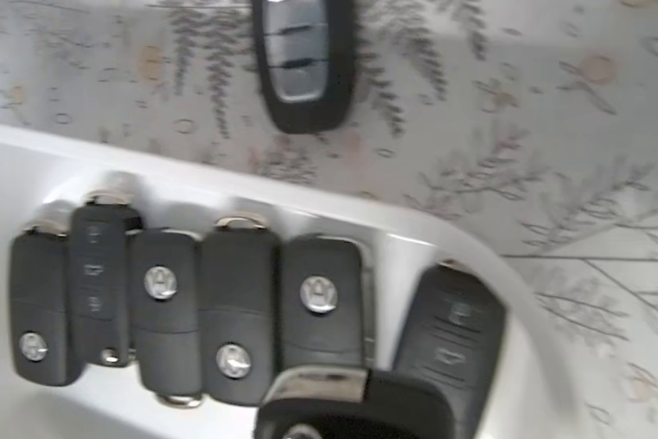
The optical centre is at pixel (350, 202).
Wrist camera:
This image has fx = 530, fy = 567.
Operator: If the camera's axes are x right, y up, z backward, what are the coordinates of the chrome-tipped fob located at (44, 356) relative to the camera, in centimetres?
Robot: -13.4, -6.3, -23.0
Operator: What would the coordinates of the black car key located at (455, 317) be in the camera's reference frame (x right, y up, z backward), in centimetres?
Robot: 3.4, -3.4, -16.9
